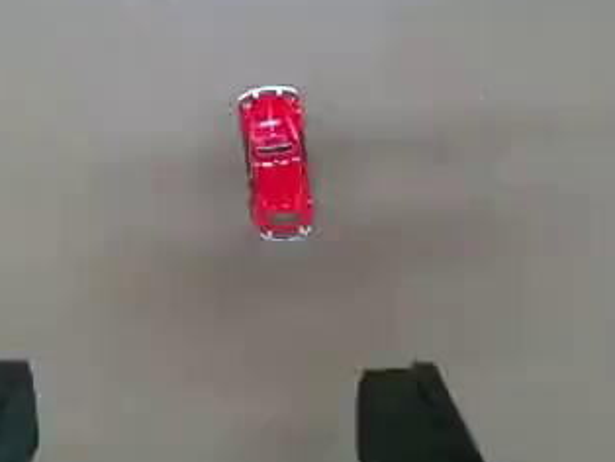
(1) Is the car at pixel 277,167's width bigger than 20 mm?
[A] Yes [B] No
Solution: A
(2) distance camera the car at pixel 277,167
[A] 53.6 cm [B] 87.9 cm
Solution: A
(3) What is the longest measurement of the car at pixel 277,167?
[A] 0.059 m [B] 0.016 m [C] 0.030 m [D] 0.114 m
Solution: D
